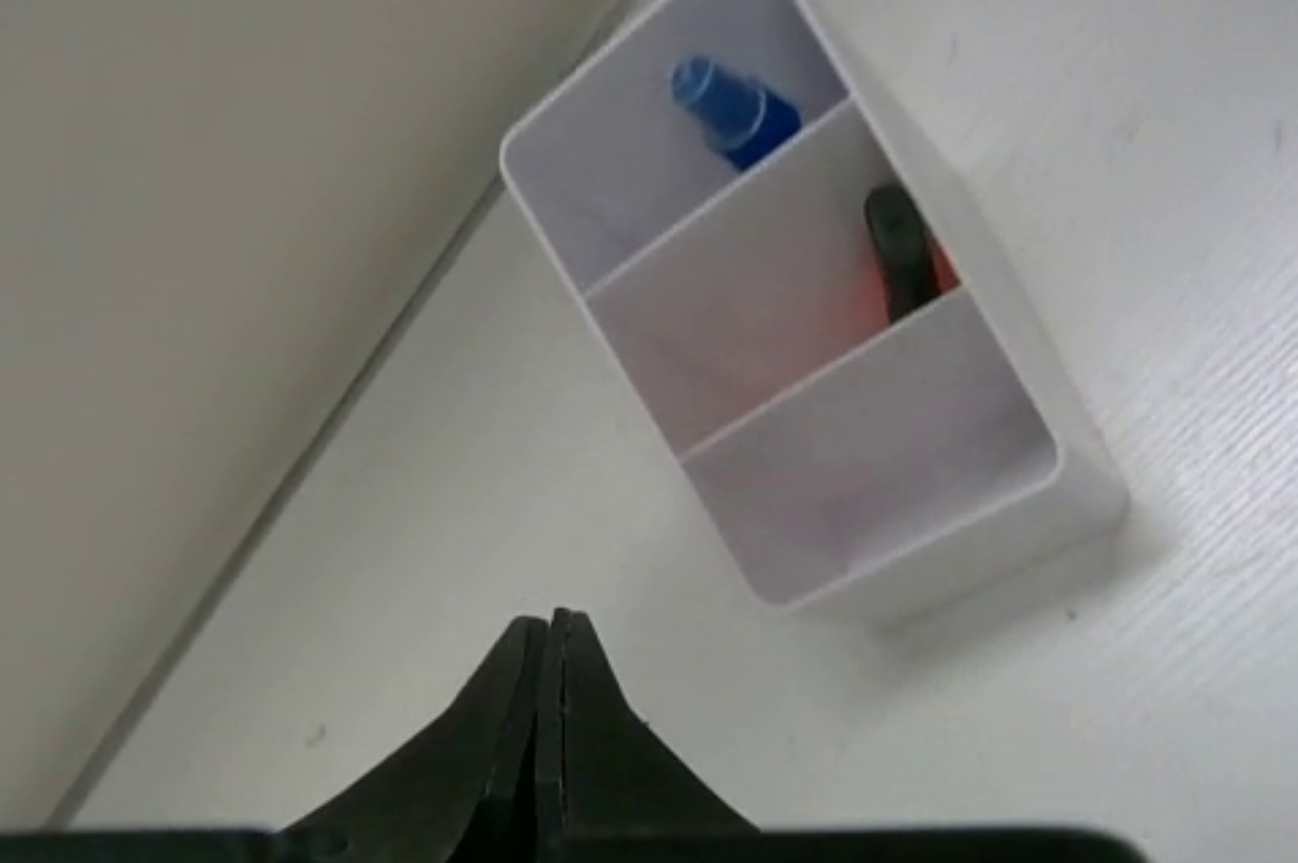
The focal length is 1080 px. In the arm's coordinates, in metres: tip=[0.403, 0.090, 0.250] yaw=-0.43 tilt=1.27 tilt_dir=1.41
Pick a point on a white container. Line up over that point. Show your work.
White container: pixel (878, 470)
Going straight down, the gripper lands at: (1078, 728)
Gap right in the image ≈ -0.039 m
Gap up in the image ≈ 0.080 m
Image right, in the arm's axes = (cos(yaw), sin(yaw)) = (cos(-0.43), sin(-0.43)) = (0.909, -0.417)
Image up, in the arm's axes = (-sin(yaw), cos(yaw)) = (0.417, 0.909)
Move = gap right × image right + gap up × image up = -0.039 × (0.909, -0.417) + 0.080 × (0.417, 0.909) = (-0.002, 0.089) m
Target = tip + move = (0.403, 0.090) + (-0.002, 0.089) = (0.401, 0.179) m
Distance to move = √((-0.002)² + 0.089²) = 0.089 m
Lined up before moving (within 0.02 m)? 0.089 ≥ 0.02, so no
